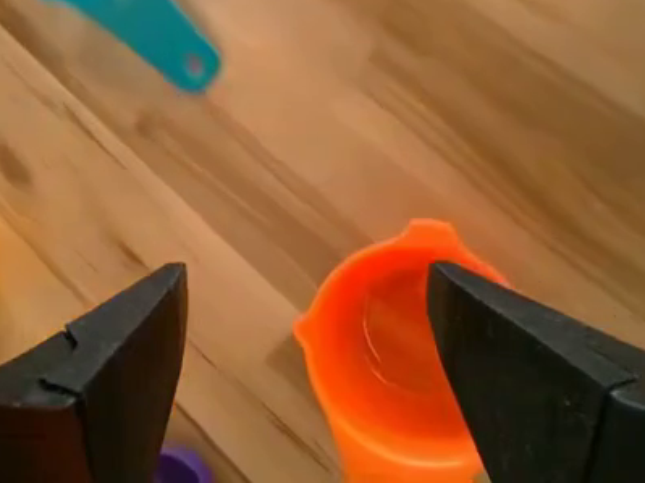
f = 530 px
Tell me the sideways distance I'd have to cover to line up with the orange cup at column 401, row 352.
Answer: Around 2.2 in to the right.
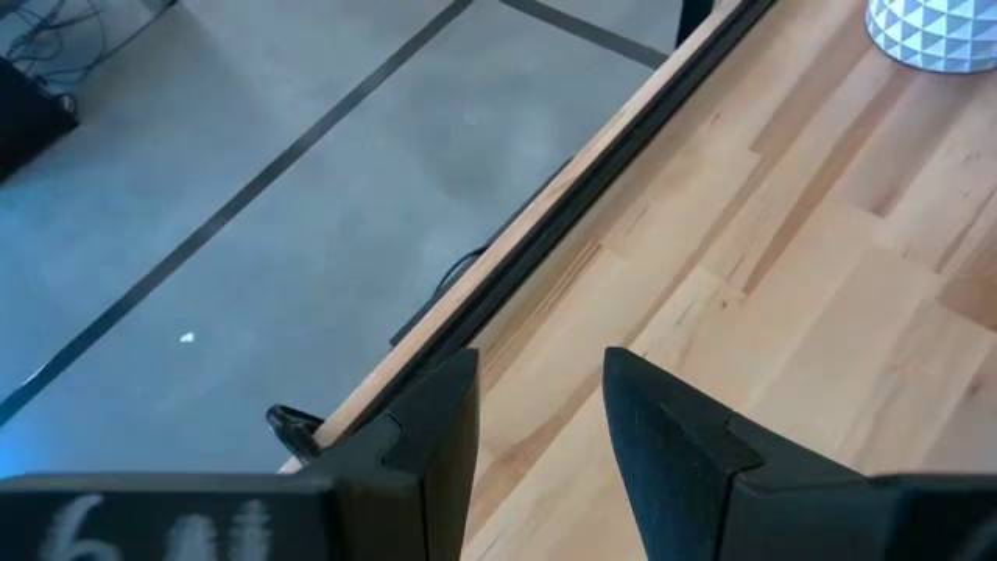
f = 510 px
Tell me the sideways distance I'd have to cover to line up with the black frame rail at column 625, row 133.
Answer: Around 3.8 in to the right.
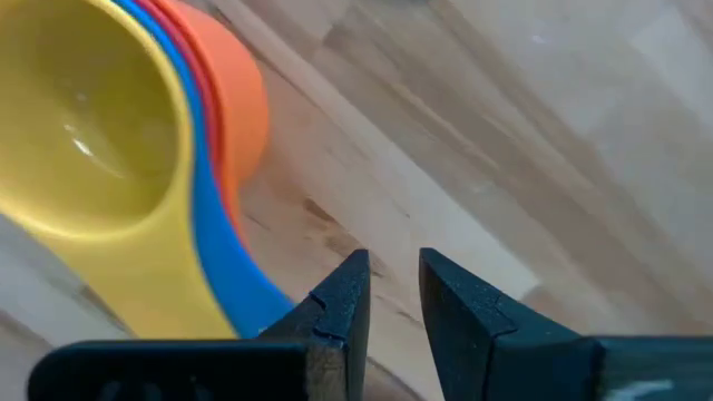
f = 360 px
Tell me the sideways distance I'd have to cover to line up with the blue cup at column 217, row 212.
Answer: Around 2.0 in to the left.
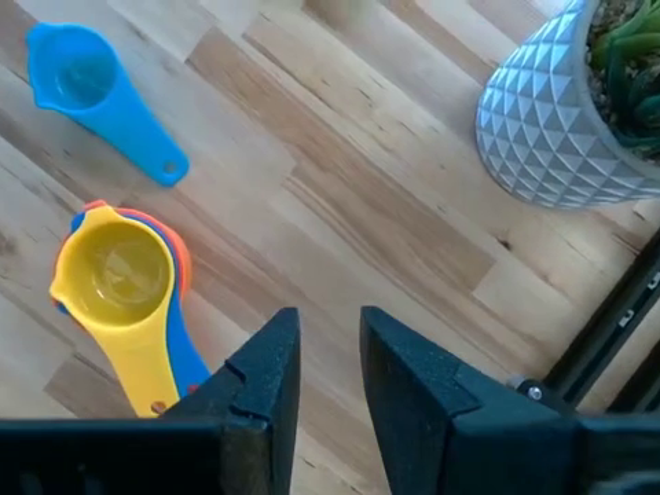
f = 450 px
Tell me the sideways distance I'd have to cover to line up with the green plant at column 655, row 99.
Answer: Around 6.5 in to the right.
